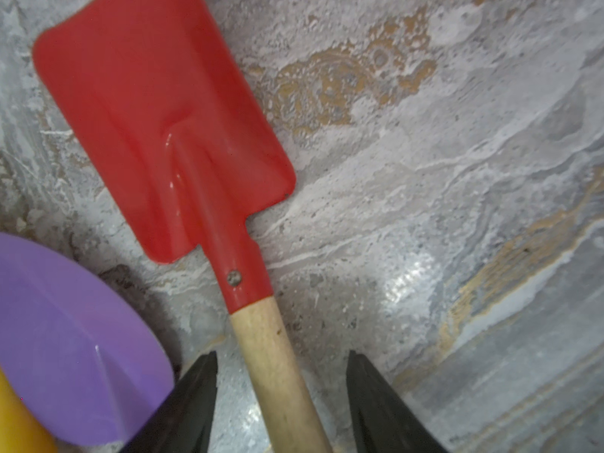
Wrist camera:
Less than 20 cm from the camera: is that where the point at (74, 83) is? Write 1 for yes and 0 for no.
1
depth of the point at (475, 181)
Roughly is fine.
10 cm
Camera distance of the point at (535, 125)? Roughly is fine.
9 cm
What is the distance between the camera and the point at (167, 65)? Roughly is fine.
9 cm
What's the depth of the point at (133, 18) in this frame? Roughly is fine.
8 cm
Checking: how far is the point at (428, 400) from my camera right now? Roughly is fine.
10 cm
